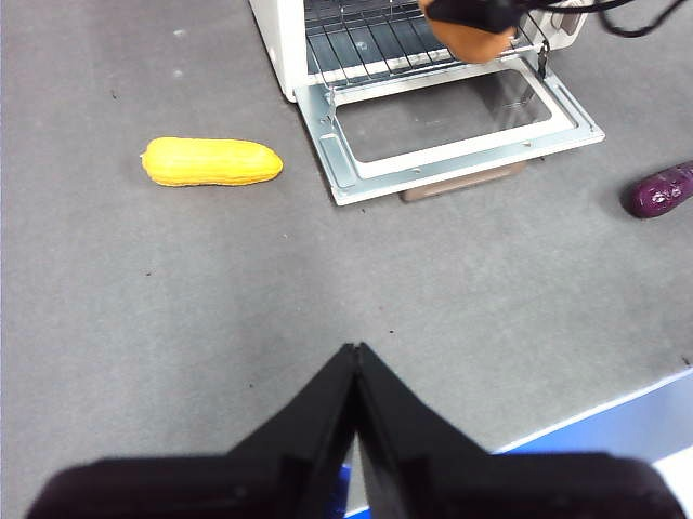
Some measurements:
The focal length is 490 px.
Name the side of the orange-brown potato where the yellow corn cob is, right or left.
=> left
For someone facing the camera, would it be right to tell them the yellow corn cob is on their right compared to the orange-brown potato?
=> yes
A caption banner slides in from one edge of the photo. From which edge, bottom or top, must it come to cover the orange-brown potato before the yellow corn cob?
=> top
